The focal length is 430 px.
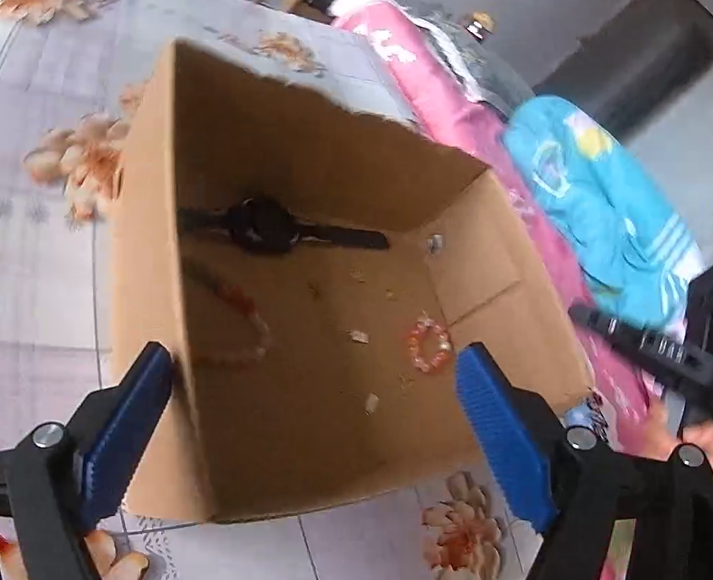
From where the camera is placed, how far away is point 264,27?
1.657ft

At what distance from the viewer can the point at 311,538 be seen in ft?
0.751

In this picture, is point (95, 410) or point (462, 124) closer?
point (95, 410)

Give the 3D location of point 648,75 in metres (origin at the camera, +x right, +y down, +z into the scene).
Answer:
(2.384, -1.572, 2.487)

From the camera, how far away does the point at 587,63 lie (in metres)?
2.434

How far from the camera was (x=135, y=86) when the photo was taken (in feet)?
0.988

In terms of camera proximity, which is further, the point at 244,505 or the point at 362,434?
the point at 362,434

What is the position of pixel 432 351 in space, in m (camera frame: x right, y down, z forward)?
(0.067, 0.055, 0.373)

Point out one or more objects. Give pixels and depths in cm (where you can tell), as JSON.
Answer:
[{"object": "black wristwatch", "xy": [268, 229], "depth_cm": 30.0}, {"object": "open brown cardboard box", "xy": [511, 253], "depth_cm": 35.7}, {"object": "orange bead bracelet", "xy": [429, 345]}]

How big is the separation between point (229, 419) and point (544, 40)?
293.3 centimetres

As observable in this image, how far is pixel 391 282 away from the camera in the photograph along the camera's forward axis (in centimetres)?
38.2

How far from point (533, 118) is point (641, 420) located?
642mm

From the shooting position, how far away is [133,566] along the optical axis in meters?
0.158

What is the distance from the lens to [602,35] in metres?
2.203

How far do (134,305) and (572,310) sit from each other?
32.2cm

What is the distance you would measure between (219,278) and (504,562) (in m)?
0.342

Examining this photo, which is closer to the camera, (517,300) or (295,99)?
(295,99)

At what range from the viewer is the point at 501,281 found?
36.3cm
